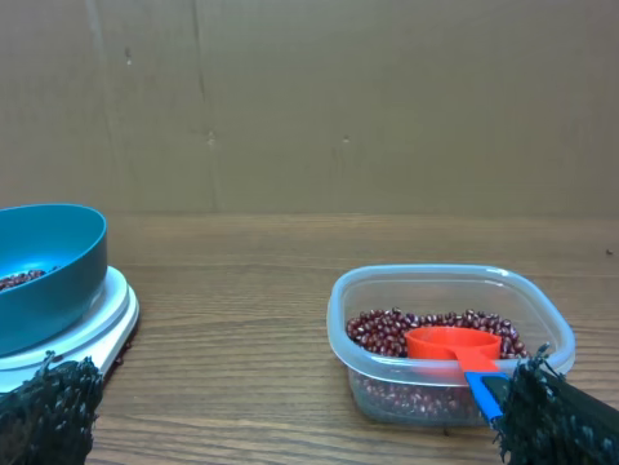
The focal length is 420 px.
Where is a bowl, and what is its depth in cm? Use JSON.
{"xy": [9, 240], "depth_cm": 40.3}
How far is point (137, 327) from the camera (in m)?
0.40
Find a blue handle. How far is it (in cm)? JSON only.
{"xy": [485, 401], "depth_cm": 19.6}
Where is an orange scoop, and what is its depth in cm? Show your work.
Position in the image: (473, 355)
Edge pixels: (408, 346), (498, 353)
Apparent span = sqrt((498 - 408)^2 + (353 - 346)^2) = 90 px
True span ≈ 5.8 cm
Distance from the camera = focal length * true span / apparent span = 420 * 5.8 / 90 = 27.1 cm
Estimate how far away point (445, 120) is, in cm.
56.1
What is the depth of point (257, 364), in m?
0.35
